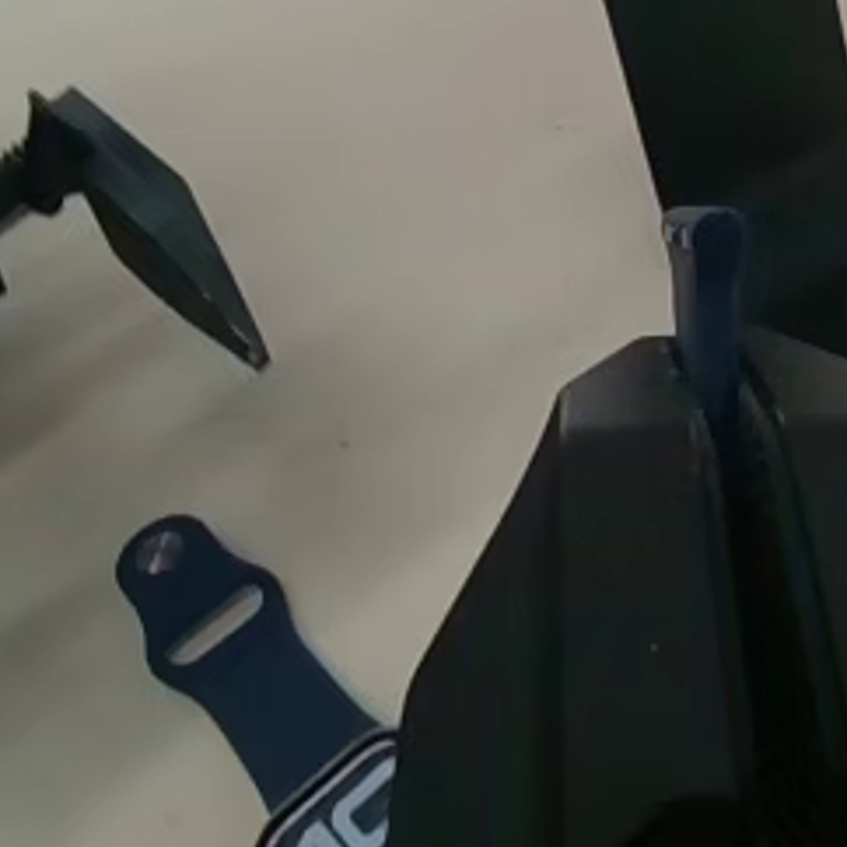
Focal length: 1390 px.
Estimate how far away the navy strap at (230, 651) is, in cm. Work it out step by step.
True size ≈ 2.3 cm
Edges: (182, 691), (285, 606)
Size in pixels = sqrt((285 - 182)^2 + (691 - 606)^2) = 134 px
Distance from the camera = focal length * true size / size in pixels = 1390 * 2.3 / 134 = 23.9 cm
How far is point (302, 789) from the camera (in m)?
0.23
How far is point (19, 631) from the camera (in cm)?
28.0
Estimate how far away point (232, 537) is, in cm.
28.4
